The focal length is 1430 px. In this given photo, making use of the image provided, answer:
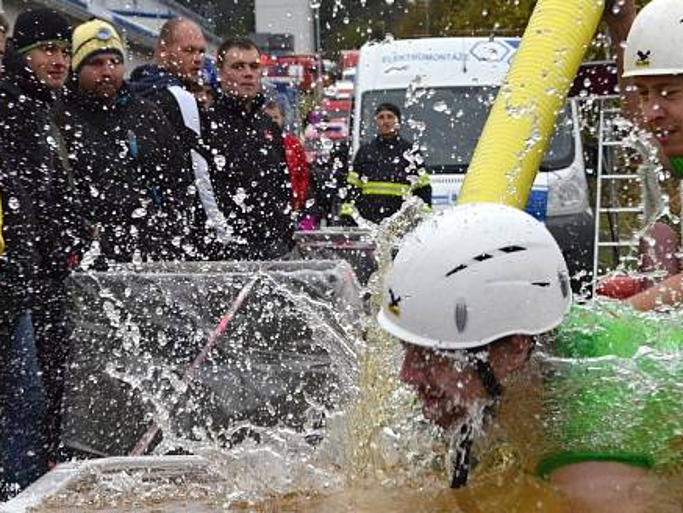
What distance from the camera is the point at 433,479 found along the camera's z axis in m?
3.06

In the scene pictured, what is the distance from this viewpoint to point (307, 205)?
13526 millimetres

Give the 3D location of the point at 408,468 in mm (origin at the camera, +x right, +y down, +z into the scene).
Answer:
(151, 475, 3190)

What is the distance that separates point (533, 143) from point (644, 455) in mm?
1620

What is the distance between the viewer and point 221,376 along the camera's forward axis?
6.16 metres

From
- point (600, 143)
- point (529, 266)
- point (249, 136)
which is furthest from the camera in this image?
point (600, 143)

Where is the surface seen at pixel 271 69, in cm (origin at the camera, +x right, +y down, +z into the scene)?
(-103, -272, 2099)

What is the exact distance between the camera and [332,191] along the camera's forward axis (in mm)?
14838

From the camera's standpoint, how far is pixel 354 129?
16.0 m

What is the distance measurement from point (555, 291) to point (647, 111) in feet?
3.76

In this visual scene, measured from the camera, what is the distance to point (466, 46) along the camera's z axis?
616 inches

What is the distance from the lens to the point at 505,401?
2.86 metres

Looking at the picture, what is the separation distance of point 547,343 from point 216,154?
17.6 feet

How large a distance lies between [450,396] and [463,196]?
5.01 ft

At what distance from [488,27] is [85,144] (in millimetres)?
21921

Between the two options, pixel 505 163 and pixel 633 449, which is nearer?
pixel 633 449

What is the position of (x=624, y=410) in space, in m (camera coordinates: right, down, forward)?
(0.55, 0.30, 2.79)

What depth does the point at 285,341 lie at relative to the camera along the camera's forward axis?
624cm

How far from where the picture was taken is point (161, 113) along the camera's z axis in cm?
748

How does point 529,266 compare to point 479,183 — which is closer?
point 529,266

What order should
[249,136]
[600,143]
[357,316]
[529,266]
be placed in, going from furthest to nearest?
[600,143]
[249,136]
[357,316]
[529,266]

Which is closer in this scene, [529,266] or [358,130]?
[529,266]

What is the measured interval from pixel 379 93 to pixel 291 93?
7.02 metres
